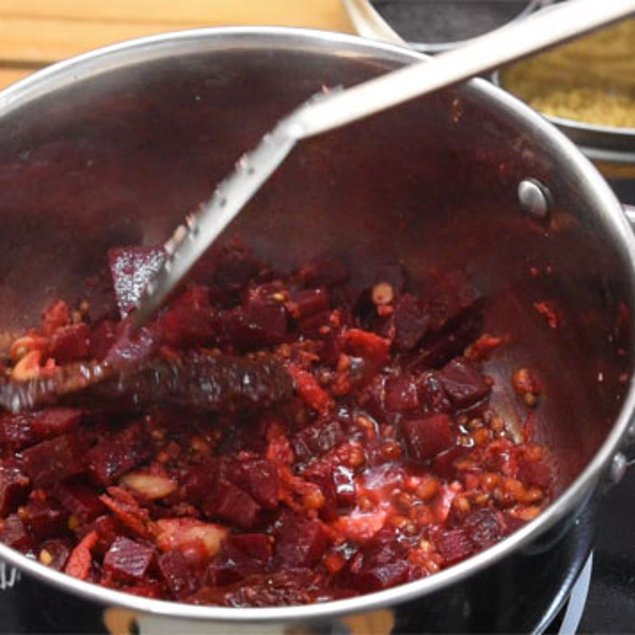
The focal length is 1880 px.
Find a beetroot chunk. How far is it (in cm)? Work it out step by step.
Position in the image: (132, 273)
Opposite edges: (118, 310), (143, 248)
Size in the image = √((143 - 118)² + (310 - 248)²) = 67 px
Actual size ≈ 2.1 cm
Distance = focal length × actual size / size in the image = 1880 × 2.1 / 67 = 58.9 cm
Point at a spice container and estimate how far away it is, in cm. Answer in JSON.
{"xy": [616, 79], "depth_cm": 69.0}
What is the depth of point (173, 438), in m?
0.575
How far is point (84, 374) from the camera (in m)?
0.568
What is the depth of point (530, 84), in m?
0.683
